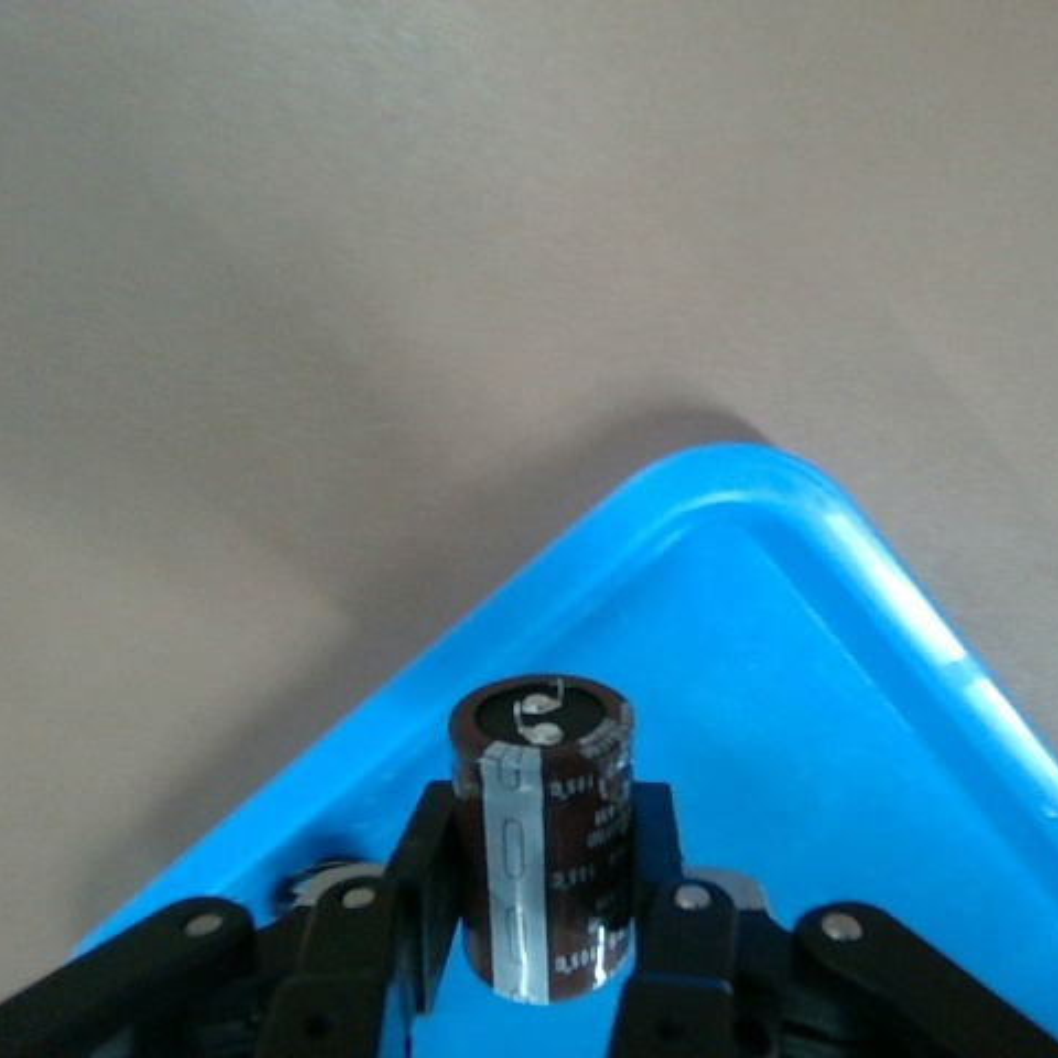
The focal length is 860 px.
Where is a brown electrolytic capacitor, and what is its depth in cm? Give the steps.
Location: (541, 743)
Edges: (541, 675), (541, 1001)
Size in pixels = 1001 - 675 = 326 px
True size ≈ 5.2 cm
Depth = focal length * true size / size in pixels = 860 * 5.2 / 326 = 13.7 cm
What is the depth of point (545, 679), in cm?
14.9
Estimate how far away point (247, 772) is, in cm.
25.0
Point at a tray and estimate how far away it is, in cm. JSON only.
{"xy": [845, 759], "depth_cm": 24.3}
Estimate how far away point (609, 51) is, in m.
0.21
